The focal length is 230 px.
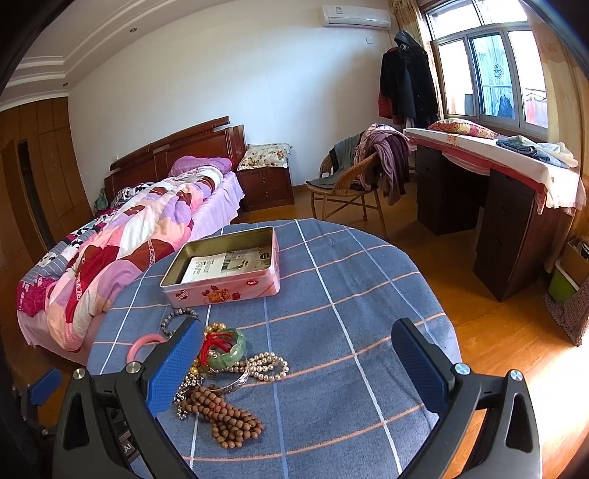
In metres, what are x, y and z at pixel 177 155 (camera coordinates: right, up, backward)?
(-1.318, 1.076, -2.075)

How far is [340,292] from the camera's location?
0.32m

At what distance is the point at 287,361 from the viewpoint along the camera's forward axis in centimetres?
23.6

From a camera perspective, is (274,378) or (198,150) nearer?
(274,378)

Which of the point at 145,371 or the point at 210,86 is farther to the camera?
the point at 210,86

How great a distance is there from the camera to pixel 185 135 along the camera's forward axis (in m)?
2.04

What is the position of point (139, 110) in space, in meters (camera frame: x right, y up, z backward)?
(-1.961, 1.780, -1.870)

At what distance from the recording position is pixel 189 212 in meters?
1.05

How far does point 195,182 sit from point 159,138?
56.09 inches

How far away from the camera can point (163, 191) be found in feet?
5.09

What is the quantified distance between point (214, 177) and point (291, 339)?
168.7 centimetres

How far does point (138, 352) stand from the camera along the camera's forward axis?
10.14 inches

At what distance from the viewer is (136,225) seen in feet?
2.80

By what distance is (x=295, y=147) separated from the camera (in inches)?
91.58

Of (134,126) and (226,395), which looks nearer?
(226,395)

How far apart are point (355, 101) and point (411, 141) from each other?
120.6 centimetres

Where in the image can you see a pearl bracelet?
(268, 364)

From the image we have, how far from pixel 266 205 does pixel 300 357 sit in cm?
216.3
